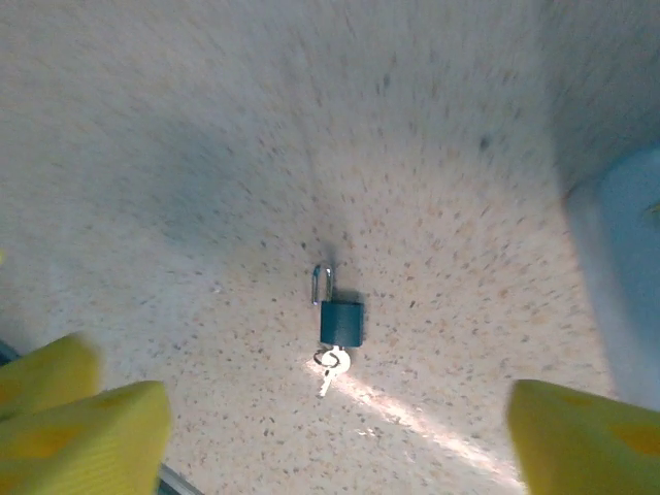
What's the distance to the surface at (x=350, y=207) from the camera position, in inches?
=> Approx. 9.2 inches.
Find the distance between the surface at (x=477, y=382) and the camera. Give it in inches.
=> Approx. 8.4 inches.
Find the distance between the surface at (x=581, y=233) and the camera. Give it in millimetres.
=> Approx. 193 millimetres.
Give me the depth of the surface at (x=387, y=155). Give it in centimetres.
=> Approx. 22.5 centimetres.
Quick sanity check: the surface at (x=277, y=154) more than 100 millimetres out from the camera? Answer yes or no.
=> Yes.
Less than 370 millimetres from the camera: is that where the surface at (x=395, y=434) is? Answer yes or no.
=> Yes.
